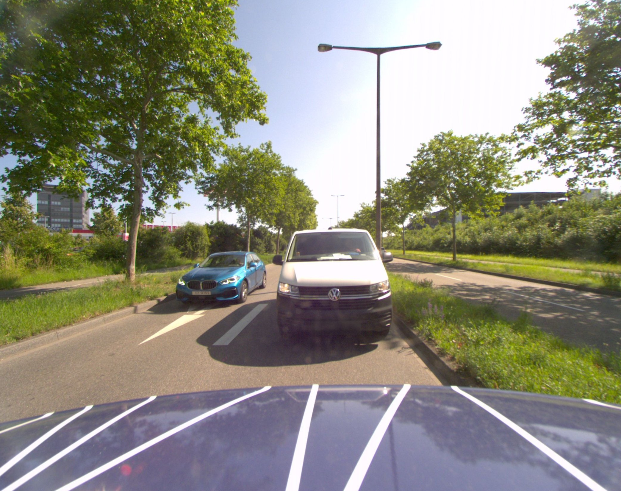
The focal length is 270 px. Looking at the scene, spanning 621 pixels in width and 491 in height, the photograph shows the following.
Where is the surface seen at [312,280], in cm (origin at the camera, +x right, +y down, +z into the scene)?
(4, 55, 417)

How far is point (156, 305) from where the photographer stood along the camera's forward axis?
7655 mm

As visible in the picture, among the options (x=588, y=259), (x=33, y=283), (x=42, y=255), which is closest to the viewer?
(x=33, y=283)

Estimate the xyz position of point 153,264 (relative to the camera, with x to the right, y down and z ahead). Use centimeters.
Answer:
(-1254, 154, 2186)

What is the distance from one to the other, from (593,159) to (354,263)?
44.2 ft

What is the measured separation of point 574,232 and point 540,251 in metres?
4.68

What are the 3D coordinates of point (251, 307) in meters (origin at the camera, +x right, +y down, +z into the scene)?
(-1.69, 1.76, 7.76)

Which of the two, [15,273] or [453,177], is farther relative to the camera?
[453,177]

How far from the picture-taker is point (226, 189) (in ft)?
70.3

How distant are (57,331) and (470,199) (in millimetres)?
22536

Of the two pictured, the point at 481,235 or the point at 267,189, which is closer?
the point at 267,189

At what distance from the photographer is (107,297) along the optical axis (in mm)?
7672

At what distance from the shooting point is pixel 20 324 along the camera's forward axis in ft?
17.1

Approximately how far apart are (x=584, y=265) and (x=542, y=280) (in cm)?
1162

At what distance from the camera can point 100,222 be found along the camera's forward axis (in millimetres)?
27131

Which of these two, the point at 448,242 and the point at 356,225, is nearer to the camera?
the point at 448,242

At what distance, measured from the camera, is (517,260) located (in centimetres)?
2467

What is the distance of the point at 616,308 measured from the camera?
734cm

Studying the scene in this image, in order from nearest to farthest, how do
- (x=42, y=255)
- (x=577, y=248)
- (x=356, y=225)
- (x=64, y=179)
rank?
(x=64, y=179)
(x=42, y=255)
(x=577, y=248)
(x=356, y=225)

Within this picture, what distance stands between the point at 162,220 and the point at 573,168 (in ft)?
59.4

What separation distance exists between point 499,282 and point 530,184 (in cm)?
523

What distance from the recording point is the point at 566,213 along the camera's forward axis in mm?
27958

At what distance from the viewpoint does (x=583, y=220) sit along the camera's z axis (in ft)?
78.3
